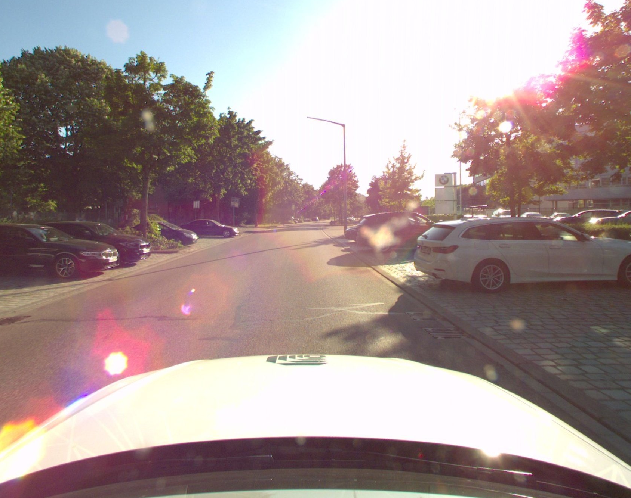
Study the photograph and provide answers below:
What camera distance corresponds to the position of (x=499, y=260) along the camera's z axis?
7.57 meters

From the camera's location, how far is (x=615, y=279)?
25.3ft

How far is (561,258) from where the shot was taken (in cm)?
743

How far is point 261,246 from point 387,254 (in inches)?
278

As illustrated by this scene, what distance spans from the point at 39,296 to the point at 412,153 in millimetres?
37592

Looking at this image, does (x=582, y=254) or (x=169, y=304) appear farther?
(x=582, y=254)

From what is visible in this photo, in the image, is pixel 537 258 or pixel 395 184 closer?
pixel 537 258

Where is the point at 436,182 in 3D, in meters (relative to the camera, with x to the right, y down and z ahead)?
(12.88, -7.20, 39.58)

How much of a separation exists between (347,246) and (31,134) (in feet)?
64.3

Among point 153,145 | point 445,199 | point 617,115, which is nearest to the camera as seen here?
point 617,115

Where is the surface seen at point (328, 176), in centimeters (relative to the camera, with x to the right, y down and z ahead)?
(210, -1243, 6227)

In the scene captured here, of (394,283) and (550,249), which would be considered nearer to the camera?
(550,249)

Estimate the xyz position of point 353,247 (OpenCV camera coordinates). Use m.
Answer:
(1.79, -0.12, 17.69)

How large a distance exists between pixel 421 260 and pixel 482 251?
4.01ft

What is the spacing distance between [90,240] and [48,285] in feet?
8.08

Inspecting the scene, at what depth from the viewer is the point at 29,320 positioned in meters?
5.90

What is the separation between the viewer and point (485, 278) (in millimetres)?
7437

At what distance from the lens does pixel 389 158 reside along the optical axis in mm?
40373

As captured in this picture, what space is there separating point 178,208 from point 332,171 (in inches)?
1251

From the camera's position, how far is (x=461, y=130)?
19.2m

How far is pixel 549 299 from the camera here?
260 inches

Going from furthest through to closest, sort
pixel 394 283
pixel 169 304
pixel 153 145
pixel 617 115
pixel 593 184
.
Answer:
1. pixel 593 184
2. pixel 153 145
3. pixel 617 115
4. pixel 394 283
5. pixel 169 304

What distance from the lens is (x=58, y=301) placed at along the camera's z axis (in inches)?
289
